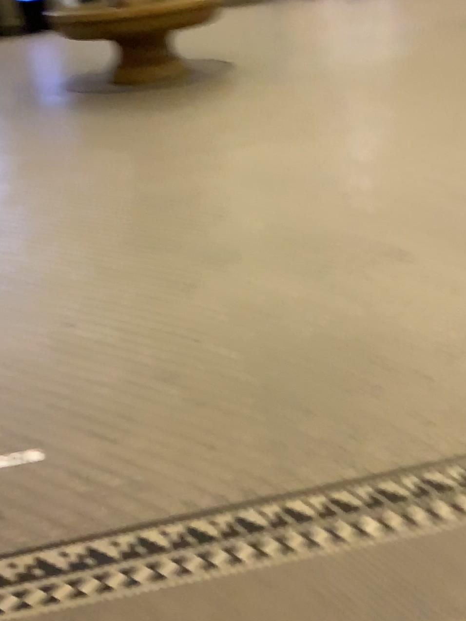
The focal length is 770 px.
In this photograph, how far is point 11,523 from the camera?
204 cm

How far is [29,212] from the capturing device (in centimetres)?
448

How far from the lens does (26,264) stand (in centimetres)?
376

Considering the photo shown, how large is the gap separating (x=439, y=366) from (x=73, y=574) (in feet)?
4.34

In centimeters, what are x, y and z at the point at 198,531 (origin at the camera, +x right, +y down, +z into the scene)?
(-9, 55, 193)

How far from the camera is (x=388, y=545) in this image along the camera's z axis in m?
1.81

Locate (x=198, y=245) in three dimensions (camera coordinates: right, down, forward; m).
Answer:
(-0.17, -0.31, 3.71)

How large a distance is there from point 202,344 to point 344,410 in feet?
2.22

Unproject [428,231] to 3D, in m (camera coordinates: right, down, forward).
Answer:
(0.91, -0.37, 3.57)

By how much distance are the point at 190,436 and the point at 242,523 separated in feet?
1.45

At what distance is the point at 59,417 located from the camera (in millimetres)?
2486

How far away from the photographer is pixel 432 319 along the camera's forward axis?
280 cm

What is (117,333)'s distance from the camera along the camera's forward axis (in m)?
2.97

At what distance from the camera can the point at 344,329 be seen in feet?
9.17

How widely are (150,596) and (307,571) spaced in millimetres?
362

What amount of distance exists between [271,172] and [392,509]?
122 inches

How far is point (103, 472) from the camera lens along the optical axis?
2198mm
